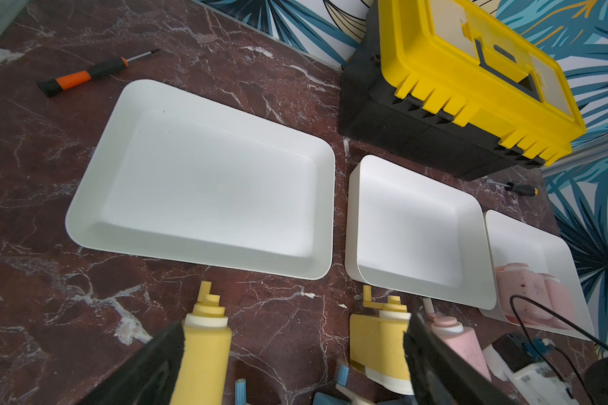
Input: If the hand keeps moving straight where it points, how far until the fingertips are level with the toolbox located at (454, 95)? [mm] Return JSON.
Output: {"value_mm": 250}
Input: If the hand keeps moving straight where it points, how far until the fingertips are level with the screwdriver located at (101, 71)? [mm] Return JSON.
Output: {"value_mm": 255}
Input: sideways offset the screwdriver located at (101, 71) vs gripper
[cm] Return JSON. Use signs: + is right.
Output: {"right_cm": -24}
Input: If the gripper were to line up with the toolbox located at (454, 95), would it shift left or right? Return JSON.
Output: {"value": "right"}
